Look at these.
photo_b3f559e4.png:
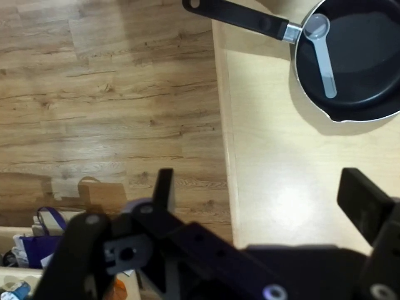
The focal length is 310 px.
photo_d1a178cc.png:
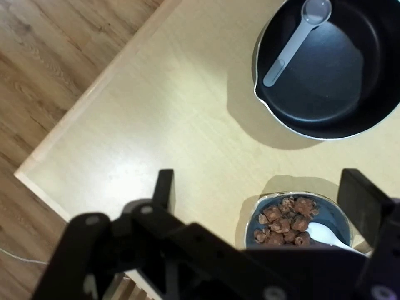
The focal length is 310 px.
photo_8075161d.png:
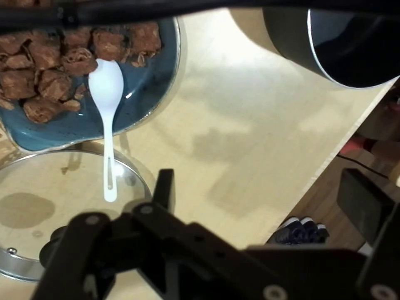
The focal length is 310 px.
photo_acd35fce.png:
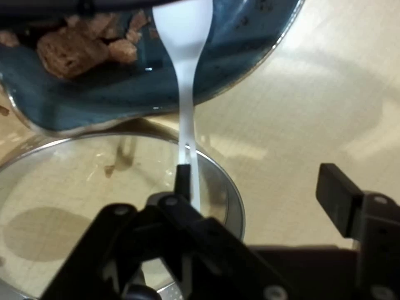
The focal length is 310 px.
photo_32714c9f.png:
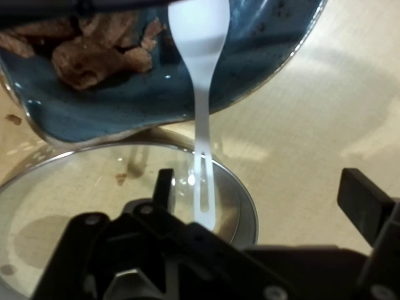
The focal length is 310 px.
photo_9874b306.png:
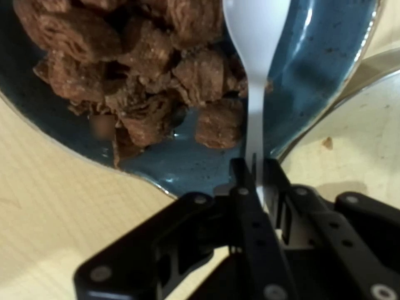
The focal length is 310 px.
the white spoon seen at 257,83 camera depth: 15.8 centimetres
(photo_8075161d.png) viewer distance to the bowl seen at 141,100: 33.1 centimetres
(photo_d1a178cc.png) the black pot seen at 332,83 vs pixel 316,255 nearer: pixel 316,255
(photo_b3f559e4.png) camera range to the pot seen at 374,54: 51.4 centimetres
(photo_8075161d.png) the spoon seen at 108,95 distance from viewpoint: 31.3 centimetres
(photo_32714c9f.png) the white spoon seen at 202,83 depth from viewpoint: 17.1 centimetres
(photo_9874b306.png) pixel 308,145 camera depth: 21.8 centimetres
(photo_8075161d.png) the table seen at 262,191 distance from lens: 50.8 centimetres
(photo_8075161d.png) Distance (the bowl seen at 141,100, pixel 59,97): 8.0 centimetres
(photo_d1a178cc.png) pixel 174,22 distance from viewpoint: 48.2 centimetres
